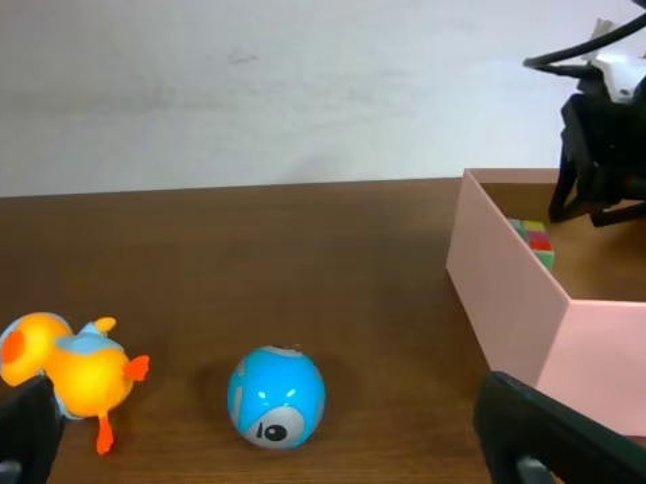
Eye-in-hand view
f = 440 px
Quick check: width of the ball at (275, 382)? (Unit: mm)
around 56 millimeters
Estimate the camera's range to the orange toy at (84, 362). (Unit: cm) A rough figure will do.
around 27 centimeters
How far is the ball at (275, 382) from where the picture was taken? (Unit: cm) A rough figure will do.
around 24 centimeters
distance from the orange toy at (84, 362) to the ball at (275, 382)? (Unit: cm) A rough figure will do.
around 12 centimeters
